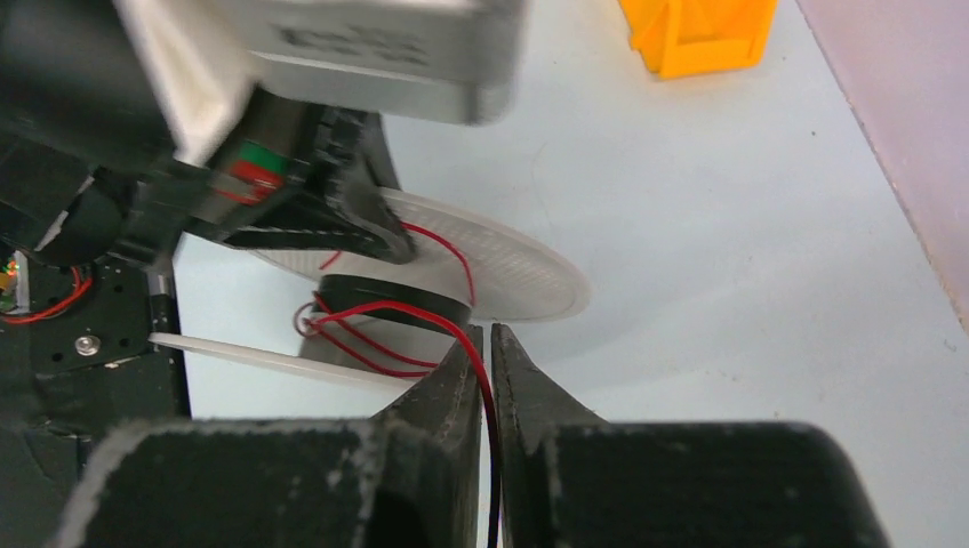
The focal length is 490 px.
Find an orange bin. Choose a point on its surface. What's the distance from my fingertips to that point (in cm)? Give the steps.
Where the fingertips would meet: at (486, 332), depth ~ 14.9 cm
Orange bin: at (721, 46), depth ~ 48.3 cm
Forward = object depth - fingertip depth = 48.3 - 14.9 = 33.4 cm
Right of the fingertips ~ 23.2 cm
Down from the fingertips ~ -24.5 cm
Total distance = sqrt(forward**2 + right**2 + down**2) = sqrt(33.4**2 + 23.2**2 + (-24.5)**2) = 47.5 cm
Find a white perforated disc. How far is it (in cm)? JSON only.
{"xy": [529, 284], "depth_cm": 23.3}
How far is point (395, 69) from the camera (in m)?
0.078
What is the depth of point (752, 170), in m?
0.500
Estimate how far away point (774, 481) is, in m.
0.032
